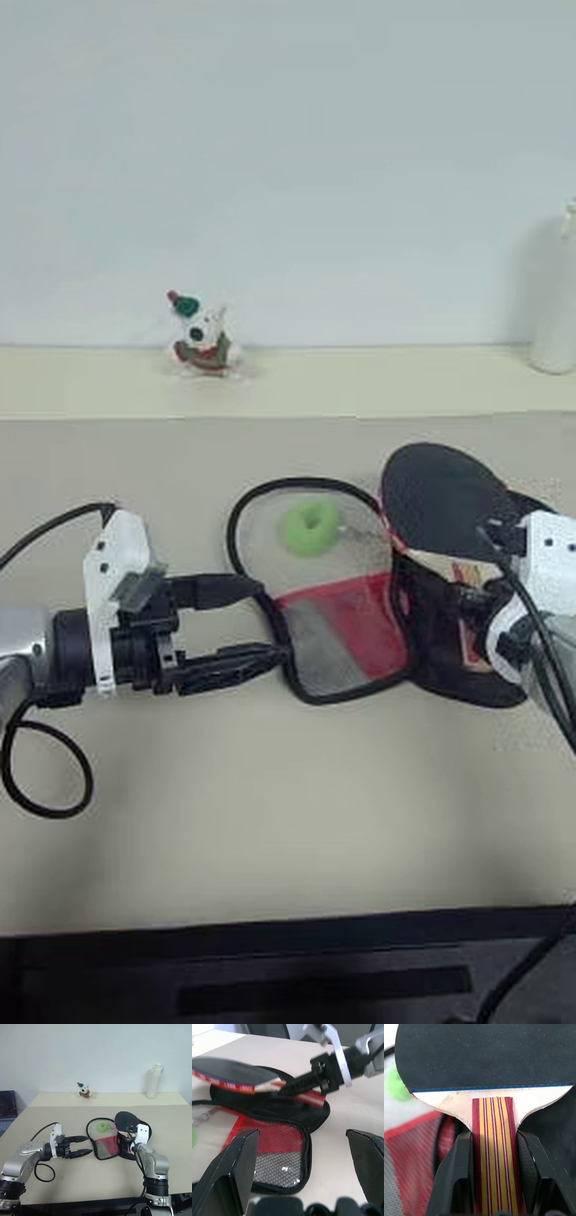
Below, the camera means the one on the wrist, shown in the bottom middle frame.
distance from camera to pixel x=337, y=1072:
0.219 metres.
range pixel x=337, y=1072 to pixel x=319, y=1154:
0.119 metres.
Euclidean distance pixel x=370, y=1068 to pixel x=307, y=1136:
0.133 metres.
